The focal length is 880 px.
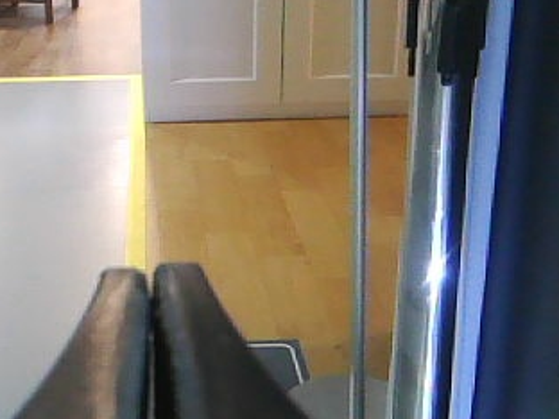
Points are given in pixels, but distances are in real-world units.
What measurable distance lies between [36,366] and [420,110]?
1095 mm

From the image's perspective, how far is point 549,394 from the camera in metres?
1.101

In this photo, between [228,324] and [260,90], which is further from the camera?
[260,90]

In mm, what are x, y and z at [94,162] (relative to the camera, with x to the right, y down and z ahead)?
(-547, -135, 2603)

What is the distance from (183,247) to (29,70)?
1.598 meters

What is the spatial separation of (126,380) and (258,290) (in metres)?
1.944

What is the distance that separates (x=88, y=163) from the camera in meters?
2.589

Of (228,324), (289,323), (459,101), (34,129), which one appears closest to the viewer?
(228,324)

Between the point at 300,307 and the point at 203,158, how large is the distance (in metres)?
0.821

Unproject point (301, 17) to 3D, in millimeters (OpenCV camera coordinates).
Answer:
(81, -622, 2853)

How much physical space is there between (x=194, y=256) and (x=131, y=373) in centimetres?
207.1

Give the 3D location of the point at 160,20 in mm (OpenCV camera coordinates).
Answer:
(-377, -609, 2806)

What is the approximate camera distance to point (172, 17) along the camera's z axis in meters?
2.806

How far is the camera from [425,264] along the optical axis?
1.025 meters

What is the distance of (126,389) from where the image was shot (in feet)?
0.282

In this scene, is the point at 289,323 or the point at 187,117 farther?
the point at 187,117

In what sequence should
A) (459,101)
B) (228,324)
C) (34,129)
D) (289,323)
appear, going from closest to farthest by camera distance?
(228,324) < (459,101) < (289,323) < (34,129)

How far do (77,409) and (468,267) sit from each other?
109.8cm

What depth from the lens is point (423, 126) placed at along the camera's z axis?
3.098 feet

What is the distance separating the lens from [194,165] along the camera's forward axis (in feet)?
8.538

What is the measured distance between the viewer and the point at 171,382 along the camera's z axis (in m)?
0.092

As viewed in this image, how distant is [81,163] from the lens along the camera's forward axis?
2.589 m

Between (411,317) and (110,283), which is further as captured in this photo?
(411,317)
